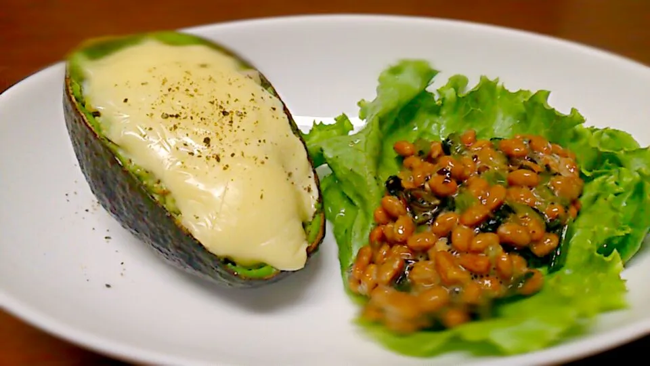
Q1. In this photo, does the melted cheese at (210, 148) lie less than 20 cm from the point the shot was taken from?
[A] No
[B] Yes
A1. [A]

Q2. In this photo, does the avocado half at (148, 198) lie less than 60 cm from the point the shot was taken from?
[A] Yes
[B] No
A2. [A]

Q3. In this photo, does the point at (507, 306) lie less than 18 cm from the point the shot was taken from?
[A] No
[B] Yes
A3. [A]

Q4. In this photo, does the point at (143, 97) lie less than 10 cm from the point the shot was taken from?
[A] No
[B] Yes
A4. [A]

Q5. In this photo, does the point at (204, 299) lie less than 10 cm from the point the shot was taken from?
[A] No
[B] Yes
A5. [A]

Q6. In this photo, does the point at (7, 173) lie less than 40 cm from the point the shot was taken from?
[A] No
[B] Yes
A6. [B]

